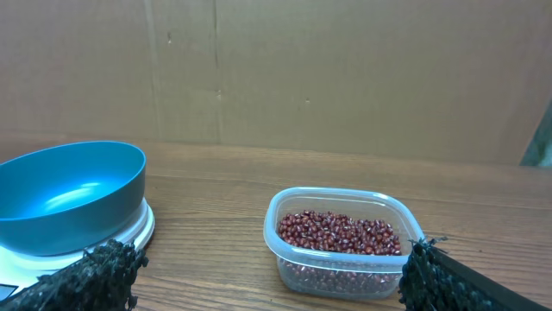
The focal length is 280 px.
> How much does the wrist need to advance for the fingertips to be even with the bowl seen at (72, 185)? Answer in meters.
0.249 meters
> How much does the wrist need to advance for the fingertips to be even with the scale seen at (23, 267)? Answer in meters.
0.131 meters
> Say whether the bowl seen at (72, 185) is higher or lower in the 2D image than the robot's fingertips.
higher
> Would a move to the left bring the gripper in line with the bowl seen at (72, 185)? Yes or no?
yes
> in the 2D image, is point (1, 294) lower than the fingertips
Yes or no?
yes
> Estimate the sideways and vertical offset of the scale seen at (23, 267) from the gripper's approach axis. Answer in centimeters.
left by 25.0 centimeters, then down by 14.7 centimeters
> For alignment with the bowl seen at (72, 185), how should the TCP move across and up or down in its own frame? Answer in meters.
left by 0.274 meters, then down by 0.123 meters
